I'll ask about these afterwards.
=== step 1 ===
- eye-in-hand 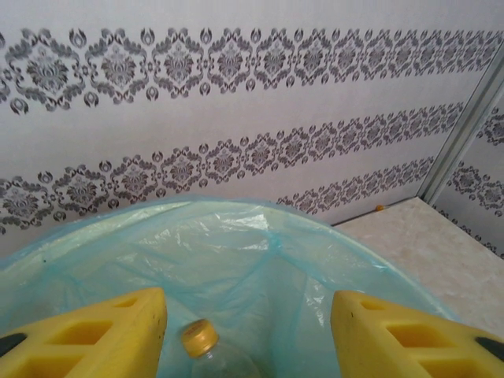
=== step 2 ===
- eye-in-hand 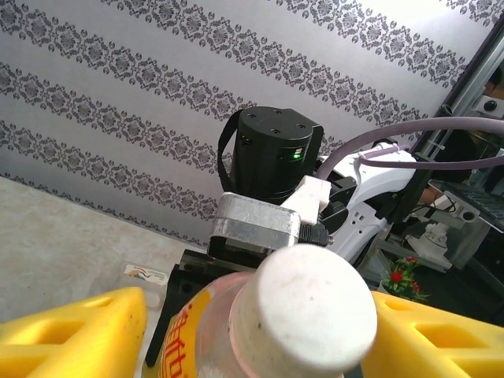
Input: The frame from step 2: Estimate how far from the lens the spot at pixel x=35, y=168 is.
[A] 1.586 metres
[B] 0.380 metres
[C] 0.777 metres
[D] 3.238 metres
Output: C
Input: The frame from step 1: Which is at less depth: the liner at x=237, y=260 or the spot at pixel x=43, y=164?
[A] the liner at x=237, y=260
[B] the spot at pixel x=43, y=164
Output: A
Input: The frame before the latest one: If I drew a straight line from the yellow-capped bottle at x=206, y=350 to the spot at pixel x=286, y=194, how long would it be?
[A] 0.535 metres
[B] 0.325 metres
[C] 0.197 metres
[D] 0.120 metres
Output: B
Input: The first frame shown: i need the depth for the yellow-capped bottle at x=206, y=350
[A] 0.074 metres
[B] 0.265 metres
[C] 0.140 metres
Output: B
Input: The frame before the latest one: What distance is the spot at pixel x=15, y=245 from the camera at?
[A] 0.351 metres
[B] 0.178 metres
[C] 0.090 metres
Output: A
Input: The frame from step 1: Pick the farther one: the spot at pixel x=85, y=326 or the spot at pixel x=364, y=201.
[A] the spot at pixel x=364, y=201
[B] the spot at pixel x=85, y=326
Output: A
